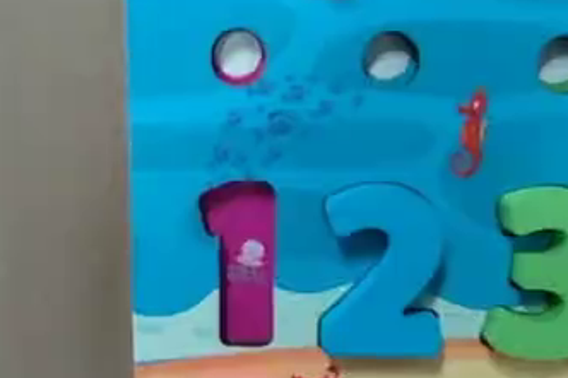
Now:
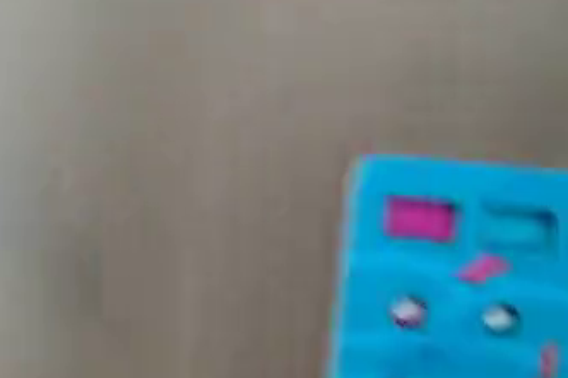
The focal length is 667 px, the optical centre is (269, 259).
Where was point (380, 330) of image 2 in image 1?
[199, 94]
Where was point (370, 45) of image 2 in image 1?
out of view
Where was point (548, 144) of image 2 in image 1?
out of view
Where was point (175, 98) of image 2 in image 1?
out of view
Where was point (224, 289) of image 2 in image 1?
out of view
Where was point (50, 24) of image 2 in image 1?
out of view
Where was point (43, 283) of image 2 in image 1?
out of view
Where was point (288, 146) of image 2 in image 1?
out of view
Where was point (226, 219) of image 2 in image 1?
out of view
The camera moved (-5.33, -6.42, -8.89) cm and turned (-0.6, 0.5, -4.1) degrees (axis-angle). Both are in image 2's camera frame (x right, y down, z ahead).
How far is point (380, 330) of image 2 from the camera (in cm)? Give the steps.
In image 1: (199, 94)
Lens distortion: small
Corrected for the turn = (199, 94) rotated by (0.6, -0.5, 4.1) degrees = (205, 82)
Shift in y = 82 − 330 = -248 px
Pixels from centre = 82 − 259 = -177 px
Depth = (focal length × move down − pixels from centre × move ahead) ÷ shift = (667 × (-6.42) − (-177) × (-8.89)) ÷ (-248) = (-4282.14 − 1573.53) ÷ (-248) = -5855.67 ÷ (-248) = 23.6 cm
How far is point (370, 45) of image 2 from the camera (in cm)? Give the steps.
In image 1: out of view, so can't triangulate
Depth by eye ≈ 22.2 cm
